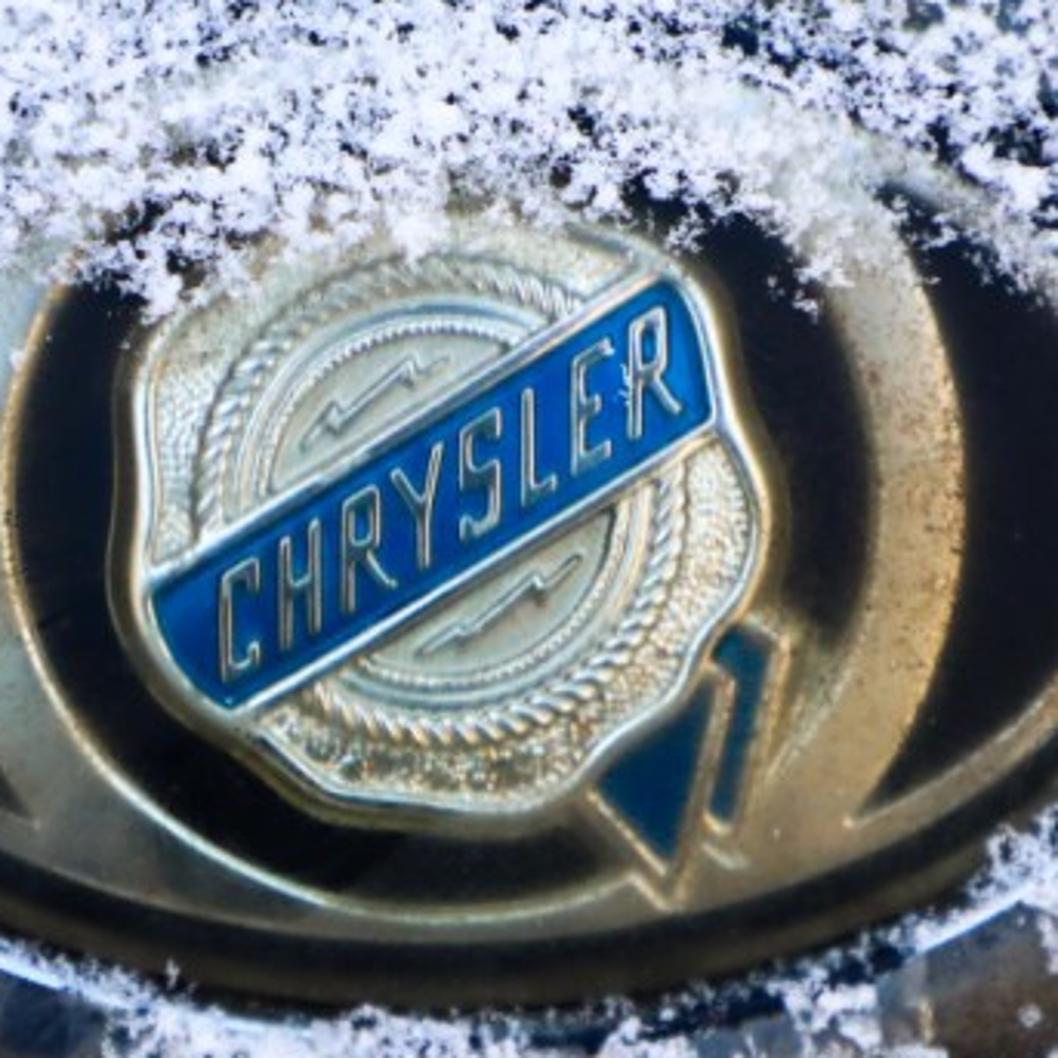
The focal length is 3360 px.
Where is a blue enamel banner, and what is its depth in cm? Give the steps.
Pixel: (436, 498)
Edge pixels: (177, 664), (701, 337)
Size in the image = √((701 - 177)² + (664 - 337)²) = 618 px
True size ≈ 2.7 cm
Distance from the camera = focal length × true size / size in the image = 3360 × 2.7 / 618 = 14.7 cm
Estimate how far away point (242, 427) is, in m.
0.146
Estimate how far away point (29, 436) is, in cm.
14.7
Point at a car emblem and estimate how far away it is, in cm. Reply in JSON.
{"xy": [451, 593], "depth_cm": 14.4}
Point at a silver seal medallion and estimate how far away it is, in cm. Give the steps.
Pixel: (458, 532)
Edge pixels: (131, 396), (772, 661)
Size in the image = √((772 - 131)² + (661 - 396)²) = 694 px
True size ≈ 3.0 cm
Distance from the camera = focal length × true size / size in the image = 3360 × 3.0 / 694 = 14.5 cm
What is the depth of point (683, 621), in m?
0.145
